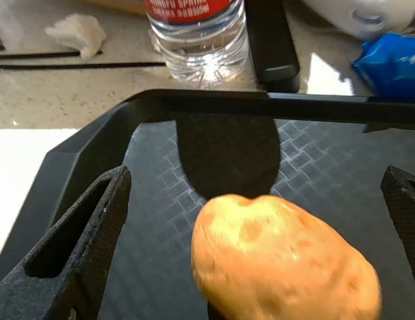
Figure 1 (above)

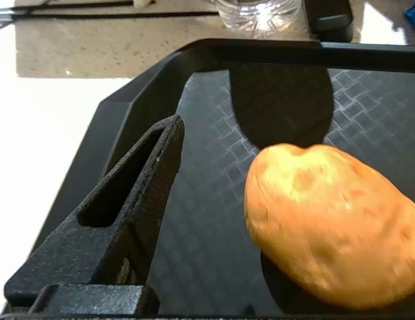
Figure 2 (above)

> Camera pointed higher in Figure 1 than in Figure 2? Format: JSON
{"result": "yes"}
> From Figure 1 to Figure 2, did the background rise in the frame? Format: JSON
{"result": "yes"}
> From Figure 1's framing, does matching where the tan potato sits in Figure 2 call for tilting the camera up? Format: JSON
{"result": "no"}
